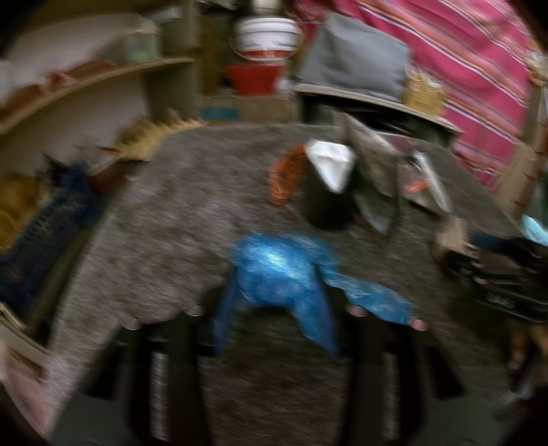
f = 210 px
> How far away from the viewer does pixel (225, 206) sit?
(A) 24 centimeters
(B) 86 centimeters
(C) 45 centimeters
A
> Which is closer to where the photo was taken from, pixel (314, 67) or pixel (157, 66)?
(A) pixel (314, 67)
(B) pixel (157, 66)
B
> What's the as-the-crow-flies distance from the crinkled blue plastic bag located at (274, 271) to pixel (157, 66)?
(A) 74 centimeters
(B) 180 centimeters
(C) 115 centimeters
A
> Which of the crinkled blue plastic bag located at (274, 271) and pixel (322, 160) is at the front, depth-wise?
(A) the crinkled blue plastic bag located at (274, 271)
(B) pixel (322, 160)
A
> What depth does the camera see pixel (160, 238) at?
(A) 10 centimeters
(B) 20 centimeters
B
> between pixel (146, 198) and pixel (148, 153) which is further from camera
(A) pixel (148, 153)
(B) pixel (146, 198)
A
